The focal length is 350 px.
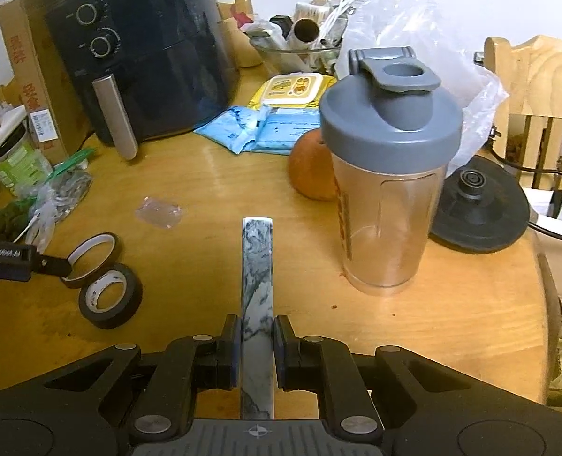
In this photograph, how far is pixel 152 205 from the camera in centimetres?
43.2

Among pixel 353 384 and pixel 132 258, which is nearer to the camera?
pixel 353 384

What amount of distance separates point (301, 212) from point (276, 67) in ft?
0.968

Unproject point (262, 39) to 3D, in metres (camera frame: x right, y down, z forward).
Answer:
(-0.024, -0.291, 0.488)

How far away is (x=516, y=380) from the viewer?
0.750 ft

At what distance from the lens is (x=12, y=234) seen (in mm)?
431

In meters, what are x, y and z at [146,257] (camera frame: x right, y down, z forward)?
(-0.154, 0.034, 0.382)

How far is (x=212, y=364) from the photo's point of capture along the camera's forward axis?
93mm

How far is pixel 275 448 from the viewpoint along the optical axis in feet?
0.167

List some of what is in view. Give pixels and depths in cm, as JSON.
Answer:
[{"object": "marbled flat bar", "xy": [257, 270], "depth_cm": 14.9}]

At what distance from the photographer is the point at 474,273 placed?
0.303 meters

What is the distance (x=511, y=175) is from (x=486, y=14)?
548mm

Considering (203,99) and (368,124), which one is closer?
(368,124)

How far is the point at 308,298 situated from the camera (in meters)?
0.318

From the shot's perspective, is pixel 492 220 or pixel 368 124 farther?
pixel 492 220

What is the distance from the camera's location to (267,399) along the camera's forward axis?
122 mm

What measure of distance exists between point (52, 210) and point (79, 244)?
0.323 feet

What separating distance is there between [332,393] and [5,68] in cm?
123.0
